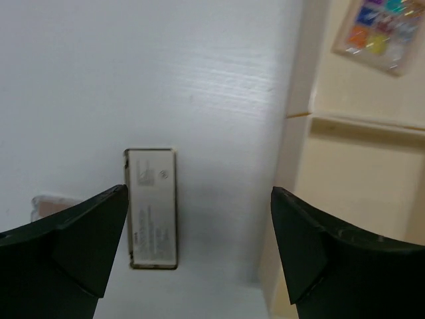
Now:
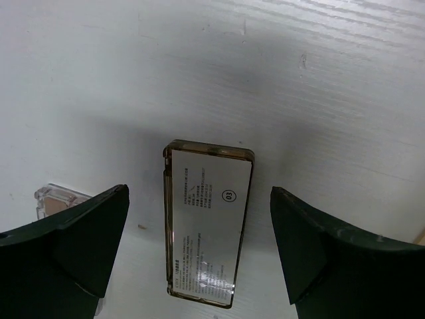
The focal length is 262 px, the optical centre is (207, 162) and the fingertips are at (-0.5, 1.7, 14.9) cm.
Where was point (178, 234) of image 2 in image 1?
[135, 211]
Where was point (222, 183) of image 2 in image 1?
[159, 166]
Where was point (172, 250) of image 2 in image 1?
[132, 226]
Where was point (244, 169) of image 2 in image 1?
[170, 155]
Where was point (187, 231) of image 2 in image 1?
[141, 206]
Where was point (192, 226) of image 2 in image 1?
[144, 201]
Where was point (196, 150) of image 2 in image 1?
[143, 148]
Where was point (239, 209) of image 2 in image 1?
[171, 182]
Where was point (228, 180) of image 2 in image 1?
[162, 164]
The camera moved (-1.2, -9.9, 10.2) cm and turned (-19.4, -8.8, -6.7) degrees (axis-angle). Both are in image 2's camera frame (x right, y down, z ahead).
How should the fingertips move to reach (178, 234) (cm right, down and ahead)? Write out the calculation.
Match in image 1: (135, 211)
Lens distortion: small
Corrected for the turn = (135, 211) rotated by (19.4, 8.8, 6.7) degrees = (177, 115)
Parallax in y = 115 - 234 = -119 px
Pixels from centre = 115 - 162 = -47 px
Depth = (focal length * move down - pixels from centre * move ahead) / parallax = (262 * (-9.9) - (-47) * 10.2) / (-119) = (-2593.8 - (-479.4)) / (-119) = -2114.4 / (-119) = 17.8 cm
Right of the camera = (x - centre x) * depth / focal length = (178 - 207) * 17.8 / 262 = -2.0 cm
Down from the camera = (y - centre y) * depth / focal length = (234 - 162) * 17.8 / 262 = 4.9 cm
Offset = (right, down, depth) - fingertips = (-2.0, 4.9, 17.8) - (-0.5, 1.7, 14.9) = (-1.5, 3.2, 2.9) cm
Is that point where the fingertips would close? no
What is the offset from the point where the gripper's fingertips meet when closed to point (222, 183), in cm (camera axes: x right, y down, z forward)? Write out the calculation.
Match in image 1: (159, 166)
Lens distortion: small
Corrected for the turn = (159, 166) rotated by (19.4, 8.8, 6.7) degrees = (204, 71)
Parallax in y = 71 - 183 = -112 px
Pixels from centre = 71 - 162 = -91 px
Depth = (focal length * move down - pixels from centre * move ahead) / parallax = (262 * (-9.9) - (-91) * 10.2) / (-112) = (-2593.8 - (-928.2)) / (-112) = -1665.6 / (-112) = 14.9 cm
Right of the camera = (x - centre x) * depth / focal length = (222 - 207) * 14.9 / 262 = 0.9 cm
Down from the camera = (y - centre y) * depth / focal length = (183 - 162) * 14.9 / 262 = 1.2 cm
Offset = (right, down, depth) - fingertips = (0.9, 1.2, 14.9) - (-0.5, 1.7, 14.9) = (1.4, -0.5, 0.0) cm
Is that point where the fingertips would close? yes
